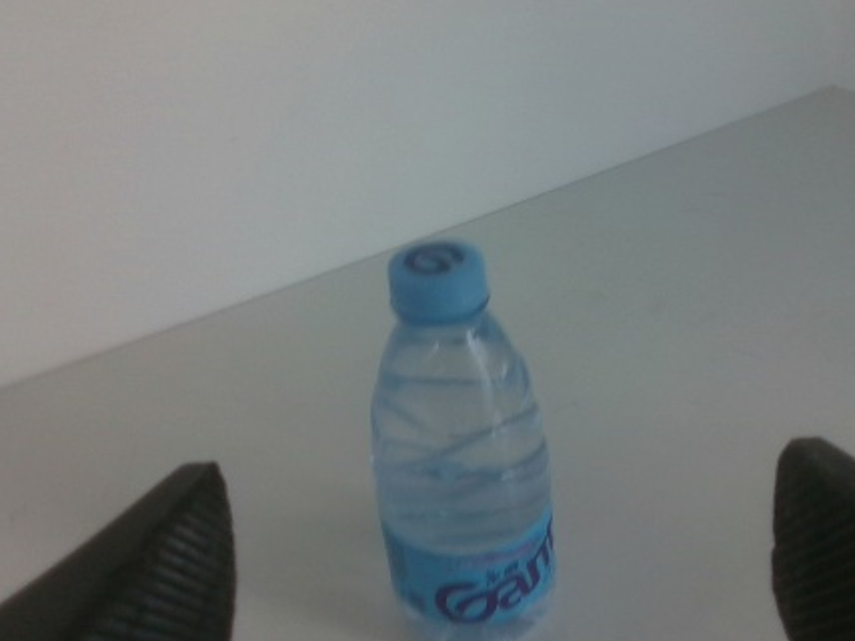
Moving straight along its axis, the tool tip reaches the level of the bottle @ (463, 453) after 151 mm.
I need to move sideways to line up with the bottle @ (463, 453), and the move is 9 mm to the left.
